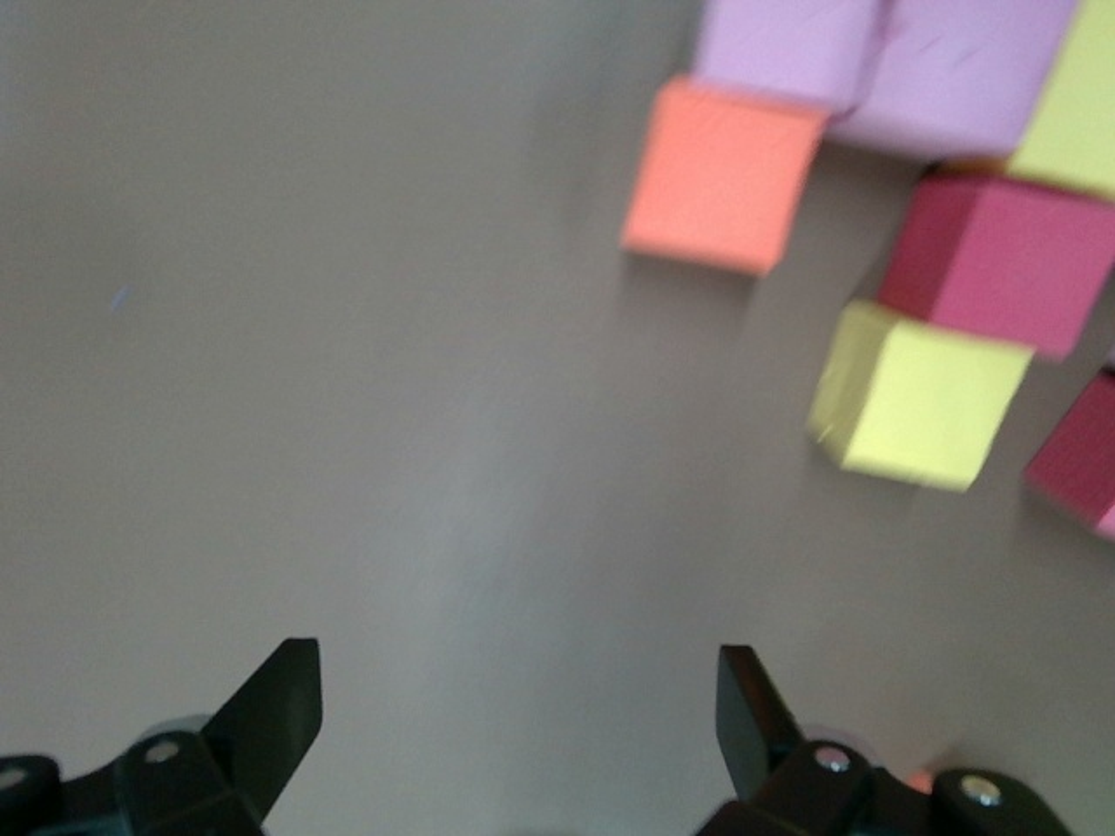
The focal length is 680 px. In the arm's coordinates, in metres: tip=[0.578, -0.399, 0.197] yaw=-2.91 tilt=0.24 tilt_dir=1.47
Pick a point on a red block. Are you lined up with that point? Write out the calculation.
Red block: at (1070, 469)
Going straight down, the gripper lands at: (572, 427)
Error right in the image ≈ 0.242 m
Error up in the image ≈ -0.013 m
Image right, in the arm's axes = (cos(yaw), sin(yaw)) = (cos(-2.91), sin(-2.91)) = (-0.973, -0.230)
Image up, in the arm's axes = (-sin(yaw), cos(yaw)) = (0.230, -0.973)
Move = error right × image right + error up × image up = 0.242 × (-0.973, -0.230) + (-0.013) × (0.230, -0.973) = (-0.238, -0.043) m
Goal = tip + move = (0.578, -0.399) + (-0.238, -0.043) = (0.340, -0.442) m
Distance to move = √((-0.238)² + (-0.043)²) = 0.242 m
Lined up (within 0.02 m)? 0.242 ≥ 0.02, so no
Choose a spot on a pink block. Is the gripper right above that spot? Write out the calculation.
Pink block: at (1004, 260)
Going straight down, the gripper lands at: (572, 427)
Error right in the image ≈ 0.173 m
Error up in the image ≈ 0.088 m
Image right, in the arm's axes = (cos(yaw), sin(yaw)) = (cos(-2.91), sin(-2.91)) = (-0.973, -0.230)
Image up, in the arm's axes = (-sin(yaw), cos(yaw)) = (0.230, -0.973)
Move = error right × image right + error up × image up = 0.173 × (-0.973, -0.230) + 0.088 × (0.230, -0.973) = (-0.148, -0.125) m
Goal = tip + move = (0.578, -0.399) + (-0.148, -0.125) = (0.430, -0.524) m
Distance to move = √((-0.148)² + (-0.125)²) = 0.194 m
Lined up (within 0.02 m)? 0.194 ≥ 0.02, so no
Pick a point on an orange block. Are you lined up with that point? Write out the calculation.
Orange block: at (725, 155)
Going straight down, the gripper lands at: (572, 427)
Error right in the image ≈ 0.063 m
Error up in the image ≈ 0.128 m
Image right, in the arm's axes = (cos(yaw), sin(yaw)) = (cos(-2.91), sin(-2.91)) = (-0.973, -0.230)
Image up, in the arm's axes = (-sin(yaw), cos(yaw)) = (0.230, -0.973)
Move = error right × image right + error up × image up = 0.063 × (-0.973, -0.230) + 0.128 × (0.230, -0.973) = (-0.032, -0.139) m
Goal = tip + move = (0.578, -0.399) + (-0.032, -0.139) = (0.546, -0.538) m
Distance to move = √((-0.032)² + (-0.139)²) = 0.143 m
Lined up (within 0.02 m)? 0.143 ≥ 0.02, so no
